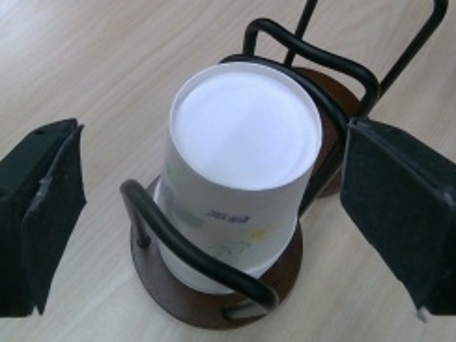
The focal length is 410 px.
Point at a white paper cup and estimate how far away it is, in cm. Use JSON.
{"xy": [243, 124], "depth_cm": 14.2}
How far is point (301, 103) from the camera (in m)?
0.147
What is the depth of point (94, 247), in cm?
26.1
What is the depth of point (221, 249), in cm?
16.7
